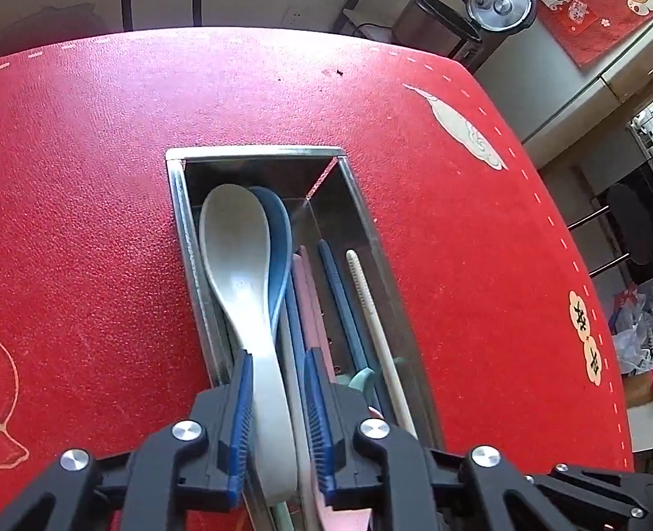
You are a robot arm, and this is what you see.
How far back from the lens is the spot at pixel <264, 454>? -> The depth is 11.6 centimetres.
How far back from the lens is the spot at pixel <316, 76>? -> The depth is 28.6 centimetres.
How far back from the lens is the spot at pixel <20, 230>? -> The depth is 13.8 centimetres.
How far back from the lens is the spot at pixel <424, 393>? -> The depth is 16.1 centimetres.
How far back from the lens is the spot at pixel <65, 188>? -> The depth is 15.8 centimetres.
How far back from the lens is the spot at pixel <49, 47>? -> The depth is 18.2 centimetres.
